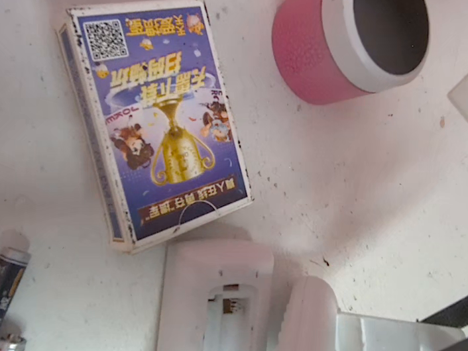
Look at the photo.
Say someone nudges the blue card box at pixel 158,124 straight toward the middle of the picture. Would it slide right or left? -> Right.
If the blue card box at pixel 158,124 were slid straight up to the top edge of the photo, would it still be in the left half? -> Yes.
